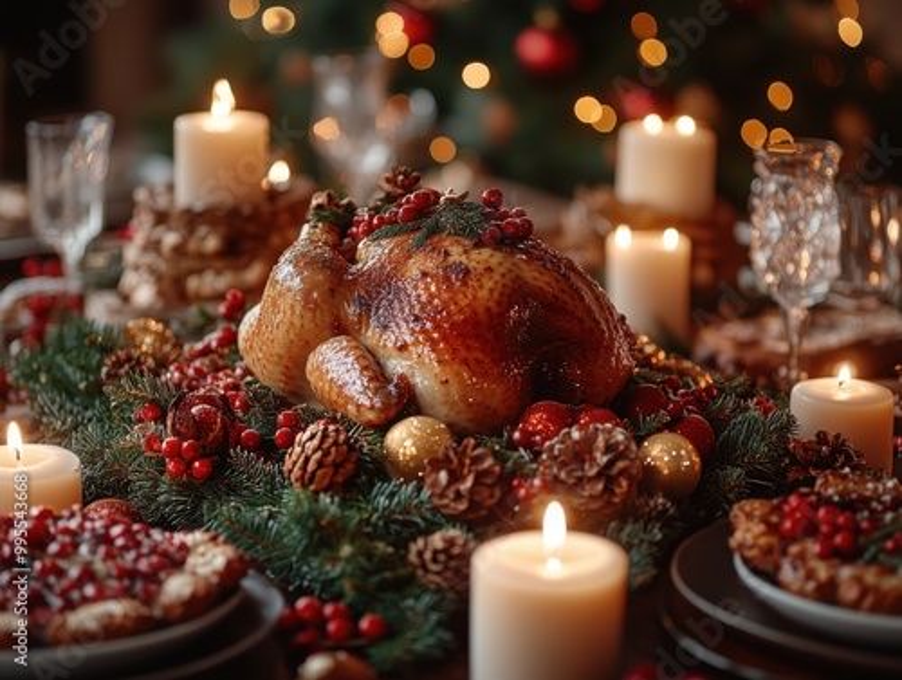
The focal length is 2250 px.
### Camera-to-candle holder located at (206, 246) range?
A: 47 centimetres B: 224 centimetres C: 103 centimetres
B

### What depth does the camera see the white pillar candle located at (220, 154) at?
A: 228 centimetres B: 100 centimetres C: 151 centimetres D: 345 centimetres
A

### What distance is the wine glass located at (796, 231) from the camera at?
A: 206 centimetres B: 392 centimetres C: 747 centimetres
A

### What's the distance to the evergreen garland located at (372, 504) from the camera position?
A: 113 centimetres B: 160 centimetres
B

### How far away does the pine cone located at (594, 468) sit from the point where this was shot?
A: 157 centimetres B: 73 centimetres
A

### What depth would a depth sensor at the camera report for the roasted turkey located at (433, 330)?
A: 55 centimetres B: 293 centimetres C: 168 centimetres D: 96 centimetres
C

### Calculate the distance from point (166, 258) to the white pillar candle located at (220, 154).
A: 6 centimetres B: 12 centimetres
B

